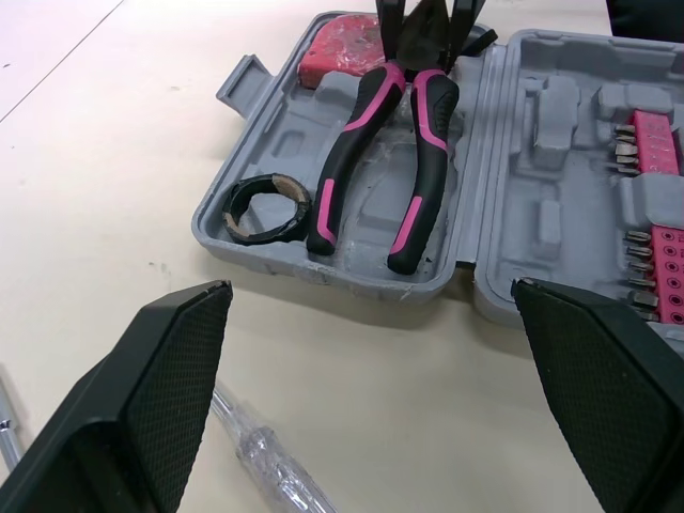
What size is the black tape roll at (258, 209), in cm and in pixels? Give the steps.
Real size ≈ 4.2 cm
Edge pixels: (224, 213), (310, 204)
Apparent size = √((310 - 224)² + (213 - 204)²) = 86 px
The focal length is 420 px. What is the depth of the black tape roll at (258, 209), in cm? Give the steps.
Distance = focal length · real size / apparent size = 420 · 4.2 / 86 = 20.5 cm
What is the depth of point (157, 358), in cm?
6.2
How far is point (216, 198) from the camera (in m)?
0.20
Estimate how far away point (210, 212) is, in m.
0.20
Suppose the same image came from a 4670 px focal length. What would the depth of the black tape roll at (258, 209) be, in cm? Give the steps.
Distance = focal length · real size / apparent size = 4670 · 4.2 / 86 = 228.1 cm
